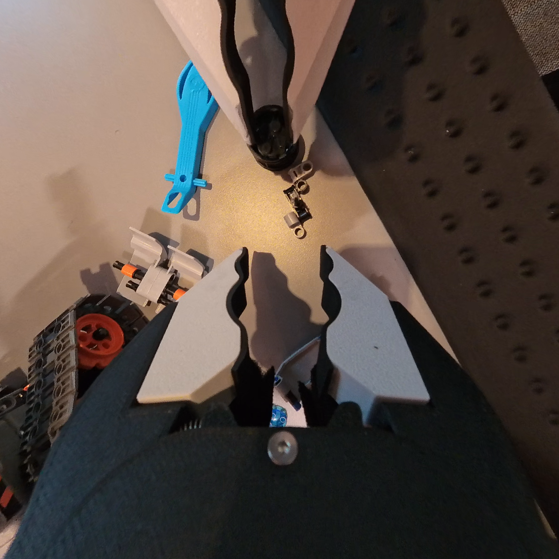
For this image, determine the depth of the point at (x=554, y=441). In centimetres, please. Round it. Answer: ~14 cm
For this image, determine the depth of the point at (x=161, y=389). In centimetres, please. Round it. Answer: ~6 cm
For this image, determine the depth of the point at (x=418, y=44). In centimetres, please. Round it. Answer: ~13 cm
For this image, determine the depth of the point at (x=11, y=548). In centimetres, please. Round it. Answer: ~4 cm
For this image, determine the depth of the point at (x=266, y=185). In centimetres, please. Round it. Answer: ~16 cm
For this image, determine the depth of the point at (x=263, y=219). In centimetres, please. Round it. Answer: ~17 cm
